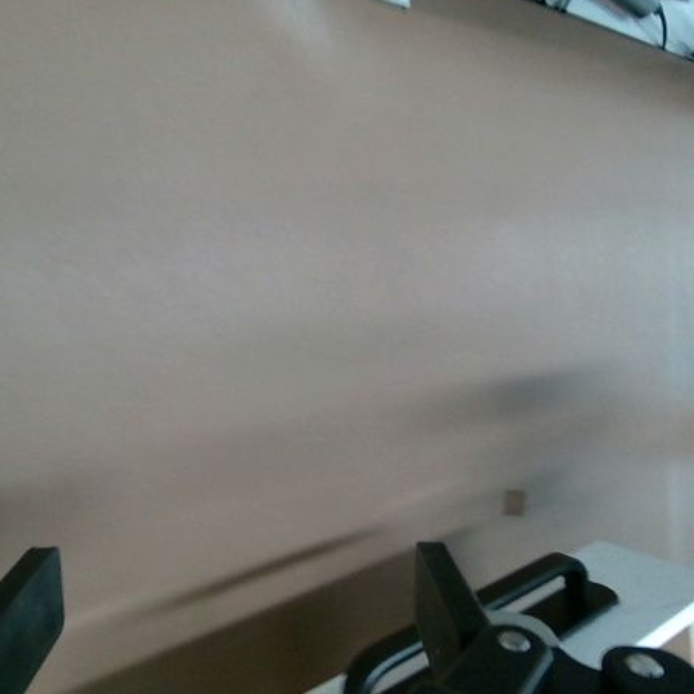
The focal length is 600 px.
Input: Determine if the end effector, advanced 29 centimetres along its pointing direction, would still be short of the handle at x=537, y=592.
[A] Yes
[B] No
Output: B
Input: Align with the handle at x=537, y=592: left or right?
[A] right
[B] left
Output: A
